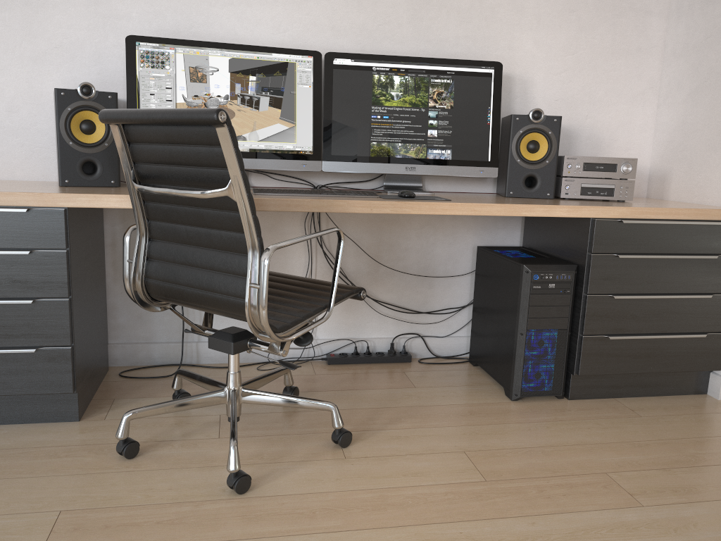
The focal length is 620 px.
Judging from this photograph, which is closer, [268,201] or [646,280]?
[268,201]

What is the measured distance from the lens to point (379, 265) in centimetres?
273

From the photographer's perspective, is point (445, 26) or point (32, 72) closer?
point (32, 72)

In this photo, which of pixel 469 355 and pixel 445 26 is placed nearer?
pixel 445 26

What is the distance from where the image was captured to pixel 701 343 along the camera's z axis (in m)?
2.42

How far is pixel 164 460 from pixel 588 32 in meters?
2.40

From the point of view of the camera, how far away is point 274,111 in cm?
239

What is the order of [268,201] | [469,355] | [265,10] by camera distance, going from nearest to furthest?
[268,201] < [265,10] < [469,355]

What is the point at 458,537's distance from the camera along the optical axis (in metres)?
1.51

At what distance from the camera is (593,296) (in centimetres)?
229

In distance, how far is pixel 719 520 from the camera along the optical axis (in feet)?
5.32

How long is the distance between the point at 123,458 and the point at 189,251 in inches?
25.2

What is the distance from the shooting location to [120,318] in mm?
2555

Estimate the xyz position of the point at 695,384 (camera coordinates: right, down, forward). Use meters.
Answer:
(1.34, 0.46, 2.50)

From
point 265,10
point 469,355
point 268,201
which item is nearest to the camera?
point 268,201

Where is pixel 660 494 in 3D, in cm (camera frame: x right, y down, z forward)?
(84, 62, 174)

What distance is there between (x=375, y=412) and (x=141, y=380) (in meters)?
0.94

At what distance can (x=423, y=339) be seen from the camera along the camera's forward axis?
2.81 meters

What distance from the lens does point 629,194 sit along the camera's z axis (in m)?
2.50

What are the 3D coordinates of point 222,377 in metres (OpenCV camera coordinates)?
(-0.55, 0.43, 2.50)

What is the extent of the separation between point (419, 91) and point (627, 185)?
91 centimetres

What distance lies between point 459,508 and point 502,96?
5.80 feet

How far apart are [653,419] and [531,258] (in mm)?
725
